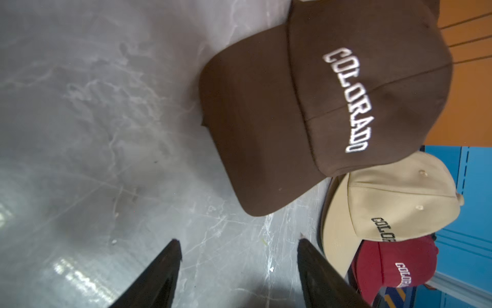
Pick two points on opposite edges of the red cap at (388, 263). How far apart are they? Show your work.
True size ≈ 19.1 cm
Edge pixels: (354, 277), (435, 246)
Apparent size = √((435 - 354)² + (277 - 246)²) = 87 px
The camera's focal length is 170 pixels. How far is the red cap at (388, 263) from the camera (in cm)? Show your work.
Distance from the camera = focal length · true size / apparent size = 170 · 19.1 / 87 = 37.3 cm
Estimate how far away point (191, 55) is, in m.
0.132
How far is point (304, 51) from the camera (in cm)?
13.5
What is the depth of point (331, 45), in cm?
12.7
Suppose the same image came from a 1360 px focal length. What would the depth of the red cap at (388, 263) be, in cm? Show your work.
Distance from the camera = focal length · true size / apparent size = 1360 · 19.1 / 87 = 298.6 cm
